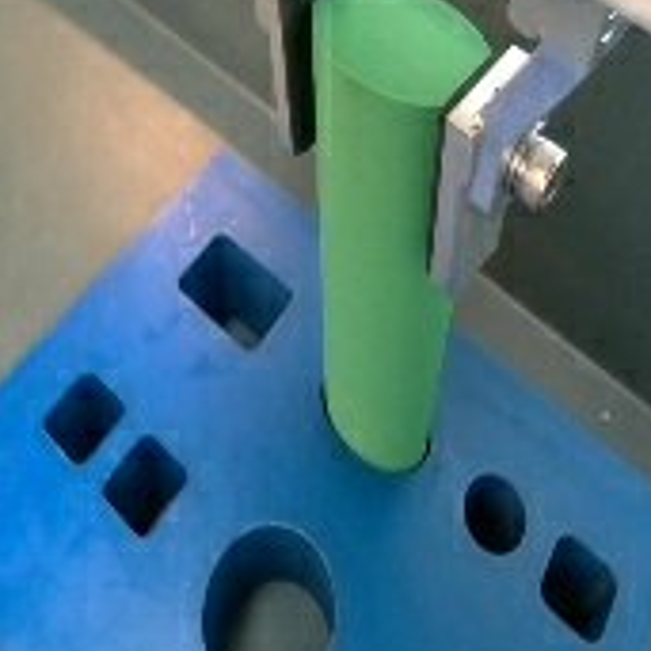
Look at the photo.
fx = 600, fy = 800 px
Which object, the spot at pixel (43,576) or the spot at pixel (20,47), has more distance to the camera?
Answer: spot at pixel (20,47)
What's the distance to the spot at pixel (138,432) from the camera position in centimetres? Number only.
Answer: 22.1
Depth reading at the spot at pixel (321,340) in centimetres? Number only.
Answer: 24.0
